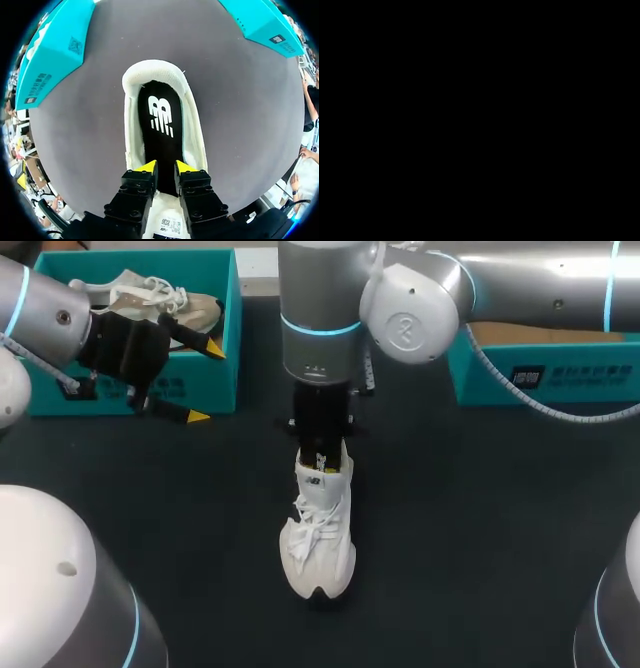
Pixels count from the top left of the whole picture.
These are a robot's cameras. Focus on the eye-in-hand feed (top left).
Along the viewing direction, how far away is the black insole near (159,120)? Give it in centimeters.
That's 14.3 centimeters.

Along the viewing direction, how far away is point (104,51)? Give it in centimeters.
That's 15.6 centimeters.

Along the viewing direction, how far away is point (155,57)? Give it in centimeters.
That's 16.4 centimeters.

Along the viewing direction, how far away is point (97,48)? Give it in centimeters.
That's 15.3 centimeters.

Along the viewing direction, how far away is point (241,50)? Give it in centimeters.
That's 15.7 centimeters.

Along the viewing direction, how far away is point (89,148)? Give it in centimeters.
That's 19.1 centimeters.

